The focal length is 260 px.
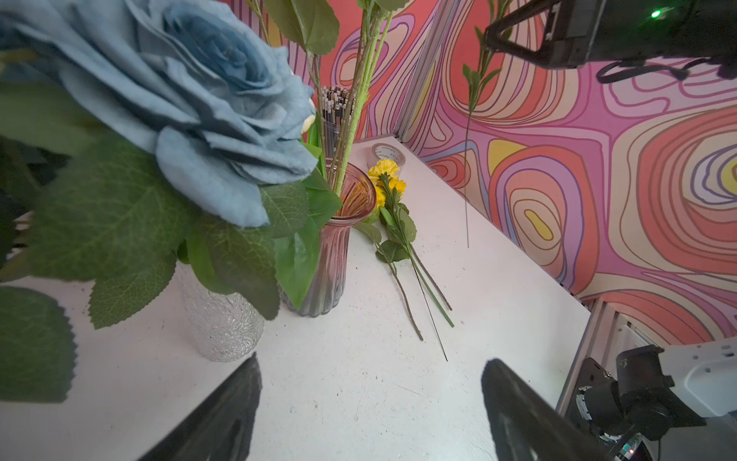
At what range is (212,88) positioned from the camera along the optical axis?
0.274 feet

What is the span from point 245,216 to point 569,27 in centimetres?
32.0

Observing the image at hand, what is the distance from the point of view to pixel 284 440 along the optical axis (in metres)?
0.302

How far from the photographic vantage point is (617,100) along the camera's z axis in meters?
0.514

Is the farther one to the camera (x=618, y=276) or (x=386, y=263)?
(x=618, y=276)

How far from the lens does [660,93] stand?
0.470 meters

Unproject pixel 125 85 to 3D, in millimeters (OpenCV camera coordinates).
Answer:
(-64, -34, 67)

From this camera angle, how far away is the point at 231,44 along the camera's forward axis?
0.311 feet

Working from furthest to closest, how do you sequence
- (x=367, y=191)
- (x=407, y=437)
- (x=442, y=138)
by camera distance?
1. (x=442, y=138)
2. (x=407, y=437)
3. (x=367, y=191)

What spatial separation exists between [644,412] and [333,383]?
16.68 inches

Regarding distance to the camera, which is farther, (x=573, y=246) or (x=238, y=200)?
(x=573, y=246)

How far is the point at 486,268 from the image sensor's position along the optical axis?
0.588 m

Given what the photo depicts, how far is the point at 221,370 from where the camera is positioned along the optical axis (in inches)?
12.88

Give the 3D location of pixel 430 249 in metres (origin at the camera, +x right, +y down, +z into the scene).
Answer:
(0.136, 0.047, 0.574)

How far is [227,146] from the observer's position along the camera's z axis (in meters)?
0.086

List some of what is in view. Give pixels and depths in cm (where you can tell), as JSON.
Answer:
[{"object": "clear vase", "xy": [221, 323]}, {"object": "bench", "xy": [498, 279], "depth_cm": 57.5}]

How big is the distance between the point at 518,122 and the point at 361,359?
2.103 ft
